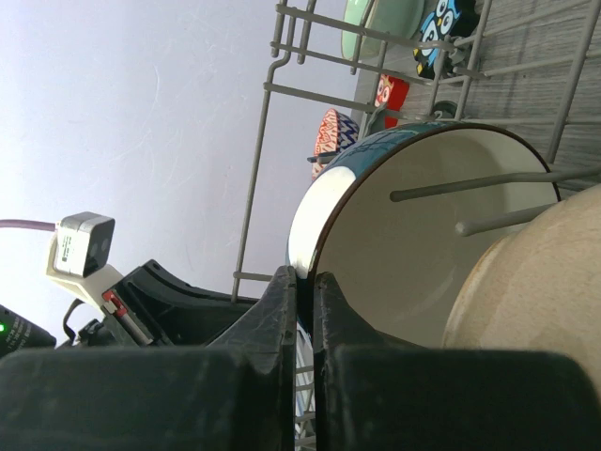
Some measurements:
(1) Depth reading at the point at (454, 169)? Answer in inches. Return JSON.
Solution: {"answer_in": 6.0}
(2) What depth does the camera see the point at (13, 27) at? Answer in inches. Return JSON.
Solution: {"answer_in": 23.1}
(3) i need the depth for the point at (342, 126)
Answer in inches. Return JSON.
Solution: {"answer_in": 18.6}
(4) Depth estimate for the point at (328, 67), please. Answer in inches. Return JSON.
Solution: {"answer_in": 26.8}
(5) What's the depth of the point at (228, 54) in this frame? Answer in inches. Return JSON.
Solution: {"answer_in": 25.5}
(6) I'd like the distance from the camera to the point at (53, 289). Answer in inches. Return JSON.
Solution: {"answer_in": 27.4}
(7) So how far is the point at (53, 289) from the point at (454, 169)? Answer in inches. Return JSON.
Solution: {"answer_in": 29.0}
